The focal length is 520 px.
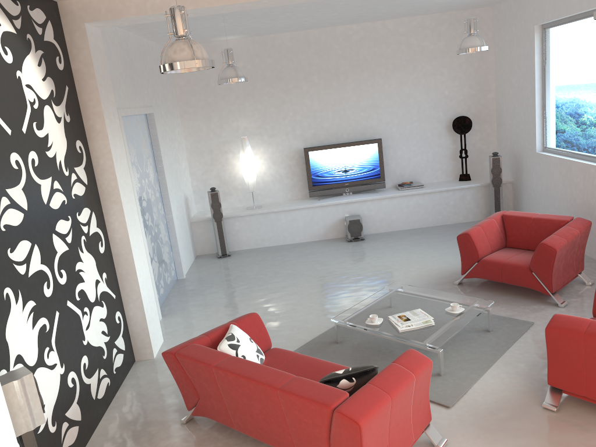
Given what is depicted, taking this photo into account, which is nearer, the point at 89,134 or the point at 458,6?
the point at 89,134

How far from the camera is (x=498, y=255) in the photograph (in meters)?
5.93

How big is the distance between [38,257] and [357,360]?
9.34ft

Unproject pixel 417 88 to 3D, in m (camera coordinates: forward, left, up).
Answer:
(8.94, -2.06, 2.33)

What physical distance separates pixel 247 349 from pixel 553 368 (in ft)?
7.49

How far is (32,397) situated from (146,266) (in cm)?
260

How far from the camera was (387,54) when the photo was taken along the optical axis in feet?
28.9

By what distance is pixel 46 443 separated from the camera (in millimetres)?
3488

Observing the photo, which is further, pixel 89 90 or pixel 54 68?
pixel 89 90

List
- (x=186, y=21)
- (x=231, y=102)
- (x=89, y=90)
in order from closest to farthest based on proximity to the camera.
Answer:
(x=186, y=21)
(x=89, y=90)
(x=231, y=102)

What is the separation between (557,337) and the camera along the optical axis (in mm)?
3665

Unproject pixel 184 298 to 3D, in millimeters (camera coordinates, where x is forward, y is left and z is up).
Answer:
(6978, 1530, -1011)

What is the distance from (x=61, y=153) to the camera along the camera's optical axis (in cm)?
426

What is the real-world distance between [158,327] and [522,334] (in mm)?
3717

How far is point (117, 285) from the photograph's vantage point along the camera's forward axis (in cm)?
513

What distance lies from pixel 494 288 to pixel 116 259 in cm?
422

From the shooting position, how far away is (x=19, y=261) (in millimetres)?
3438

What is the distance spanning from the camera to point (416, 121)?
29.8 feet

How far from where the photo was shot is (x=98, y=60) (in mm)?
4809

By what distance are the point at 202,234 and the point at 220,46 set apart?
320 centimetres

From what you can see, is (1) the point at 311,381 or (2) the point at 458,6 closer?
(1) the point at 311,381

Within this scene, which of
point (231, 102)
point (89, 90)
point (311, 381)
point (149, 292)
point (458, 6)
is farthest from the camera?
point (231, 102)

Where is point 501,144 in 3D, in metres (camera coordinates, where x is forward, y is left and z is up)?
(9.00, -3.55, 1.39)
